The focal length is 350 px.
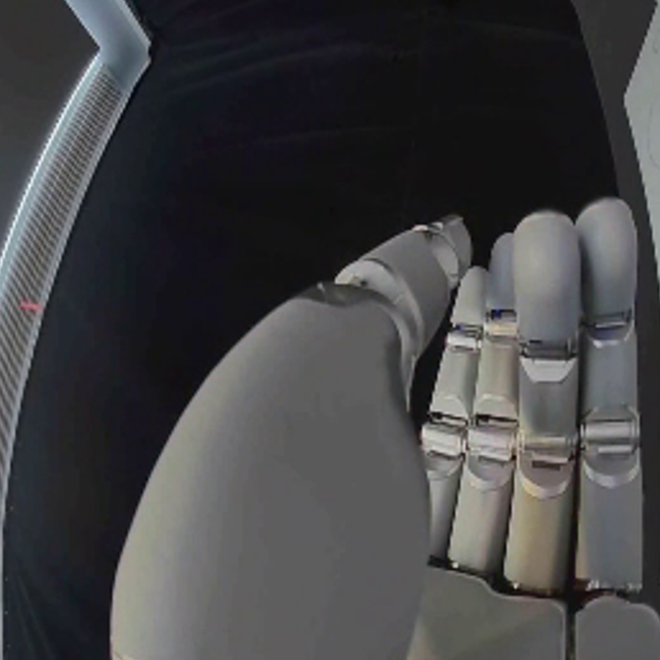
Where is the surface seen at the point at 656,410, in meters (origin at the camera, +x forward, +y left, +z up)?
(0.197, -0.264, -0.049)

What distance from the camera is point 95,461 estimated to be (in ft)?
3.033

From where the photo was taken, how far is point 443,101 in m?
0.836

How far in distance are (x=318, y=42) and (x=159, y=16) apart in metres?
1.163

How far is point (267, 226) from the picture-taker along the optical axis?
907 millimetres

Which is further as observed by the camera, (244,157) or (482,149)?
(244,157)

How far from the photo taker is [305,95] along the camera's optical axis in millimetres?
1012

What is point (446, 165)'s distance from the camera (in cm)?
77.6

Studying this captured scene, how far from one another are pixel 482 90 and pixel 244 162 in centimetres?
70.8

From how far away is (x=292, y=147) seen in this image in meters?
0.961

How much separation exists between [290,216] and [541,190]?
2.029ft

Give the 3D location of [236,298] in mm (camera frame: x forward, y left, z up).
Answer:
(877, 239, 67)

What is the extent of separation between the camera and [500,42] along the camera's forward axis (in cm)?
84.4

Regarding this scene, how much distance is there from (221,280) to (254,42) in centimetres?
86.3

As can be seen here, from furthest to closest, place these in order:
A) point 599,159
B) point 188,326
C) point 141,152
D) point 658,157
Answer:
point 141,152, point 188,326, point 599,159, point 658,157

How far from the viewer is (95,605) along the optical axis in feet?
2.672

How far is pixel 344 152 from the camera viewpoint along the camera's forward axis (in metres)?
0.890

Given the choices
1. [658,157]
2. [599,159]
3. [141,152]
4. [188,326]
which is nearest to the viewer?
[658,157]

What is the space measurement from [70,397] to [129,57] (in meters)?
1.450

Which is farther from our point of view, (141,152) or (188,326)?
(141,152)

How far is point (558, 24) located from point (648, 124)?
97.9 centimetres

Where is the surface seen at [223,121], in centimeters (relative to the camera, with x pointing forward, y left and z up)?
(111.9, 38.0, 58.0)

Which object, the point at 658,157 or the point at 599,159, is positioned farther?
the point at 599,159
